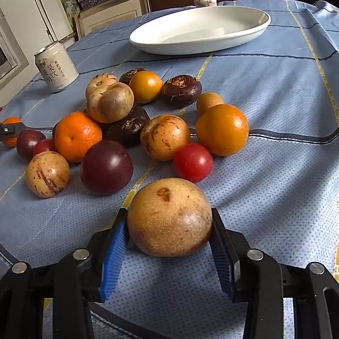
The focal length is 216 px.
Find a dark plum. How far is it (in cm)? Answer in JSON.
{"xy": [106, 167], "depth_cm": 14.5}
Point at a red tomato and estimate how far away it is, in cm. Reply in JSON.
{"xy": [192, 162], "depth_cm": 14.1}
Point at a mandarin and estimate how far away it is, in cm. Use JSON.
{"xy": [77, 136], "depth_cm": 17.7}
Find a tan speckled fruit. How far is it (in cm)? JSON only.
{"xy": [169, 217], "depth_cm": 9.6}
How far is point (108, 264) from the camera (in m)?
0.075
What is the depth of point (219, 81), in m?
0.233
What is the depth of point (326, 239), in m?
0.094
